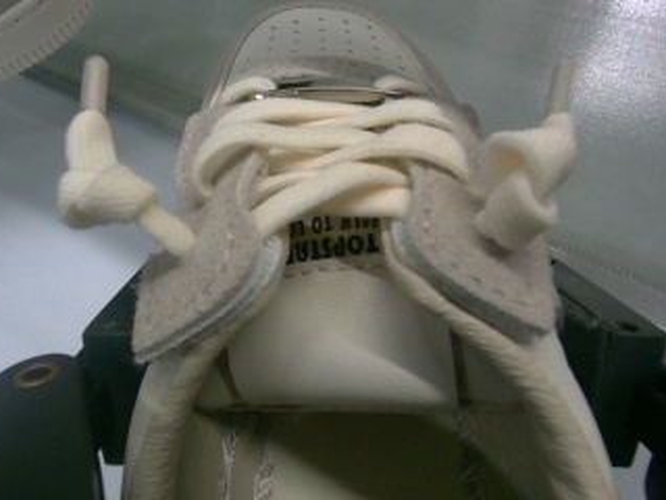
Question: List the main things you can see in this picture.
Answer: A pale sneaker with knotted cream laces, dark gripper parts on both sides, and part of a white ridged round object at the top left.

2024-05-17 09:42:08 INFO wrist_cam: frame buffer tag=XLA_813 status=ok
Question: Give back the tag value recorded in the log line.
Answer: The tag value in the log line is XLA_813.

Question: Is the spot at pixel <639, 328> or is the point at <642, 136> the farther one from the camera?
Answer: point at <642, 136>

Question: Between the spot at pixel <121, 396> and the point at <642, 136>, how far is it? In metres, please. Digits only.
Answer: 0.226

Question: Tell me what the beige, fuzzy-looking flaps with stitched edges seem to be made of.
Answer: They seem to be made of suede or a suede-like material.

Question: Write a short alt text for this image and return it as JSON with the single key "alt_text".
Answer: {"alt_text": "Close-up of an off-white and beige sneaker with thick cream laces, seen from the heel end between dark gripper parts."}

